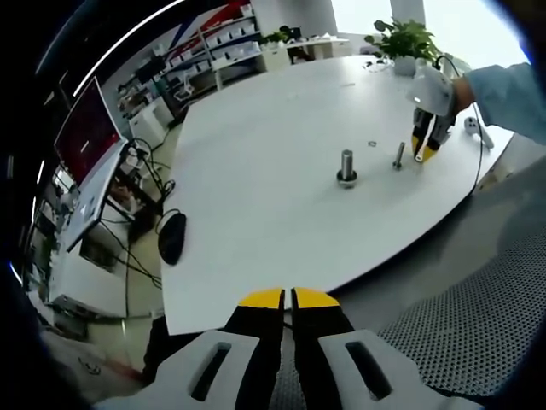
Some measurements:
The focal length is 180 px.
- Give me the depth of the thin stud located at (398,155). Report lengths in metres.
- approximately 0.279 metres
- Relative to the camera, is the spot at (181,89) nearer than the thick stud located at (346,167)? Answer yes or no.
- no
- what depth is the spot at (229,182) at
Report lengths in metres.
- approximately 0.384 metres
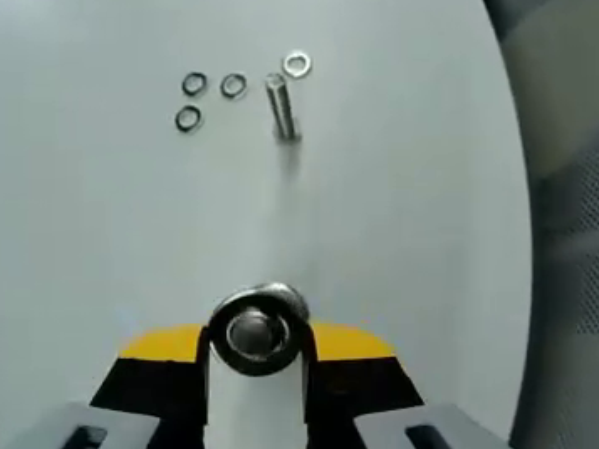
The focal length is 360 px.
- Give me the depth of the spot at (175,134). Report lengths in metres.
- approximately 0.212 metres
- Relative to the camera, is the short threaded stud located at (281,106) nearer than the white table located at (57,181)? Answer yes or no.
- yes
- what depth is the spot at (262,24) at
Report lengths in metres.
- approximately 0.221 metres
